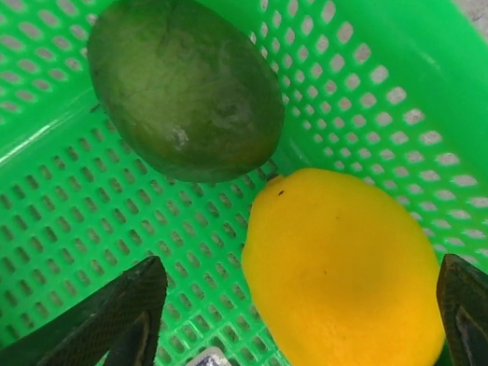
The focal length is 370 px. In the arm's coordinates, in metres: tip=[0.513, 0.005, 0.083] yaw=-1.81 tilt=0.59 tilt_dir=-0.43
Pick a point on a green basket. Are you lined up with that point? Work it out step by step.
Green basket: pixel (401, 102)
Spot straight below the gripper: (295, 263)
Gap right in the image ≈ 0.027 m
Gap up in the image ≈ 0.046 m
Image right, in the arm's axes = (cos(yaw), sin(yaw)) = (cos(-1.81), sin(-1.81)) = (-0.237, -0.972)
Image up, in the arm's axes = (-sin(yaw), cos(yaw)) = (0.972, -0.237)
Move = gap right × image right + gap up × image up = 0.027 × (-0.237, -0.972) + 0.046 × (0.972, -0.237) = (0.038, -0.037) m
Target = tip + move = (0.513, 0.005) + (0.038, -0.037) = (0.551, -0.032) m
Length of the move = √(0.038² + (-0.037)²) = 0.053 m
Lined up (within 0.02 m)? 0.053 ≥ 0.02, so no
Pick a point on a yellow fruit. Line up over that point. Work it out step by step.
Yellow fruit: pixel (340, 265)
Spot straight below the gripper: (295, 263)
Gap right in the image ≈ 0.013 m
Gap up in the image ≈ -0.001 m
Image right, in the arm's axes = (cos(yaw), sin(yaw)) = (cos(-1.81), sin(-1.81)) = (-0.237, -0.972)
Image up, in the arm's axes = (-sin(yaw), cos(yaw)) = (0.972, -0.237)
Move = gap right × image right + gap up × image up = 0.013 × (-0.237, -0.972) + (-0.001) × (0.972, -0.237) = (-0.004, -0.012) m
Target = tip + move = (0.513, 0.005) + (-0.004, -0.012) = (0.509, -0.007) m
Length of the move = √((-0.004)² + (-0.012)²) = 0.013 m
Lined up before moving (within 0.02 m)? 0.013 < 0.02, so yes
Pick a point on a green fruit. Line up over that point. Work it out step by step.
Green fruit: pixel (186, 88)
Spot straight below the gripper: (295, 263)
Gap right in the image ≈ -0.035 m
Gap up in the image ≈ 0.053 m
Image right, in the arm's axes = (cos(yaw), sin(yaw)) = (cos(-1.81), sin(-1.81)) = (-0.237, -0.972)
Image up, in the arm's axes = (-sin(yaw), cos(yaw)) = (0.972, -0.237)
Move = gap right × image right + gap up × image up = -0.035 × (-0.237, -0.972) + 0.053 × (0.972, -0.237) = (0.060, 0.021) m
Target = tip + move = (0.513, 0.005) + (0.060, 0.021) = (0.573, 0.026) m
Length of the move = √(0.060² + 0.021²) = 0.064 m
Lined up before moving (within 0.02 m)? 0.064 ≥ 0.02, so no
